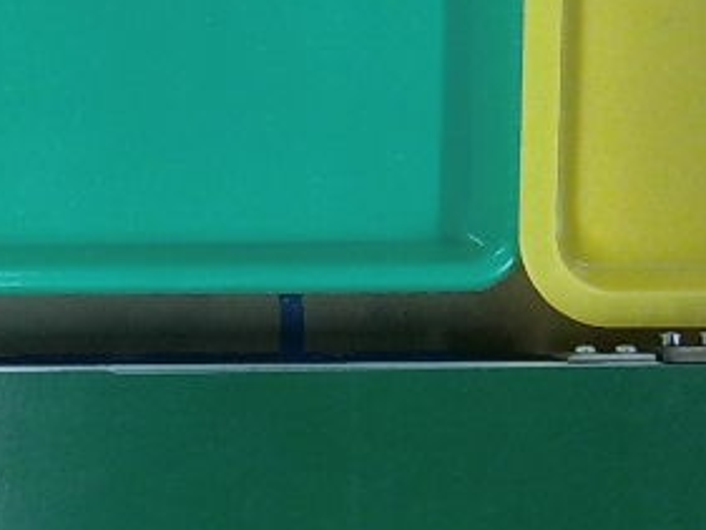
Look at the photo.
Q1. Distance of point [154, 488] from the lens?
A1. 41 centimetres

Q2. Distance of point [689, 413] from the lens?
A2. 44 centimetres

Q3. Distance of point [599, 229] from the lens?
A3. 51 centimetres

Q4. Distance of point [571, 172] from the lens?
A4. 50 centimetres

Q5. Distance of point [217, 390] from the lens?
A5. 42 centimetres

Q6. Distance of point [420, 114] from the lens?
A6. 50 centimetres

